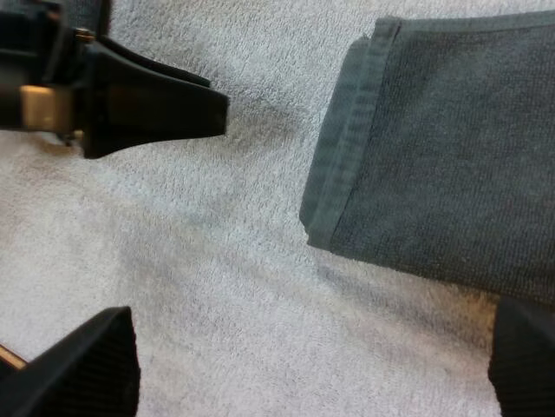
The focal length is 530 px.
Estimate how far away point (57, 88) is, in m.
0.248
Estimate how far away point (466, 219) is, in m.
0.285
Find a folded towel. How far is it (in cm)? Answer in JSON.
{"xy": [434, 129], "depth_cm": 30.9}
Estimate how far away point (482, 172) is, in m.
0.289
